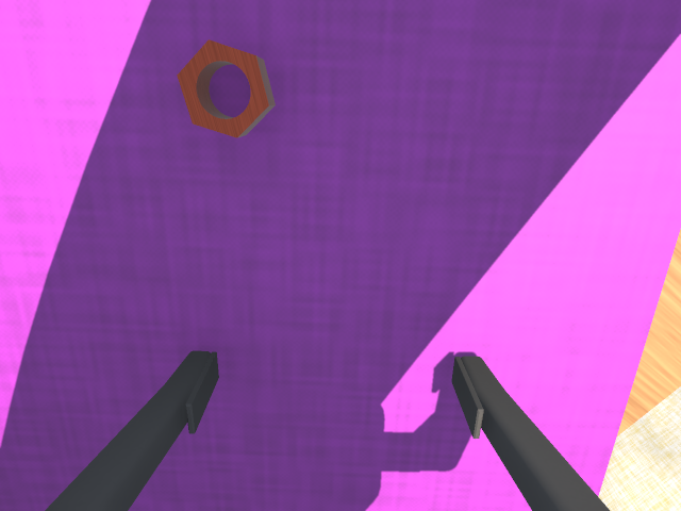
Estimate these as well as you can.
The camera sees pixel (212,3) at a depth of 106 mm.
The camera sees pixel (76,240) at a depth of 126 mm.
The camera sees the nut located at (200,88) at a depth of 106 mm.
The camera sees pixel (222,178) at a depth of 120 mm.
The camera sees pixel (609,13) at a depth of 105 mm.
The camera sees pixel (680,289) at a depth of 131 mm.
